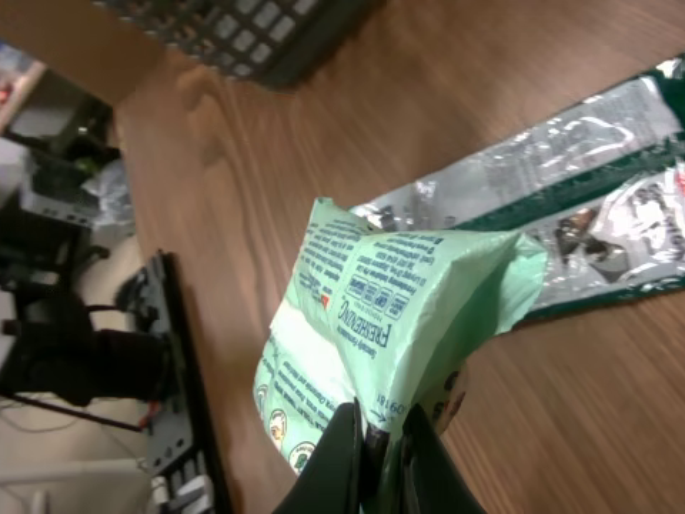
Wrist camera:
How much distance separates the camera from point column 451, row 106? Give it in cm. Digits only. 37.4
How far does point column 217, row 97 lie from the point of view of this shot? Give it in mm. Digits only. 618
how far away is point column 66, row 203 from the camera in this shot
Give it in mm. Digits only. 2203
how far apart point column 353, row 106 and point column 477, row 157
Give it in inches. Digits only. 6.3
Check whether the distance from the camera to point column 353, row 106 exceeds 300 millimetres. yes
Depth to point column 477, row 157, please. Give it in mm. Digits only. 340
